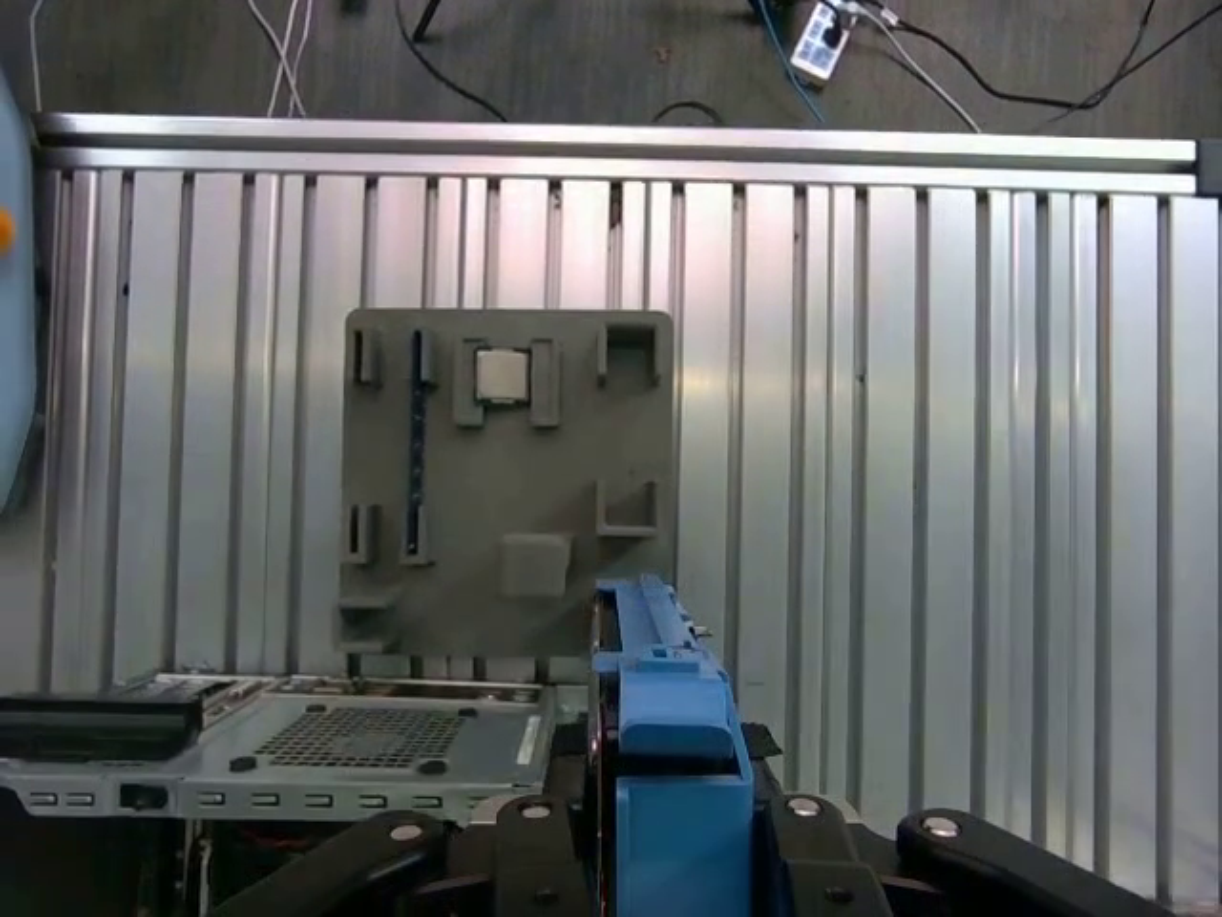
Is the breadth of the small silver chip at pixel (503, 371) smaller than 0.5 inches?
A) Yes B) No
B
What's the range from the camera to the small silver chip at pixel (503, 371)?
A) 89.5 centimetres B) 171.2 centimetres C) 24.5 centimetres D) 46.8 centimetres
D
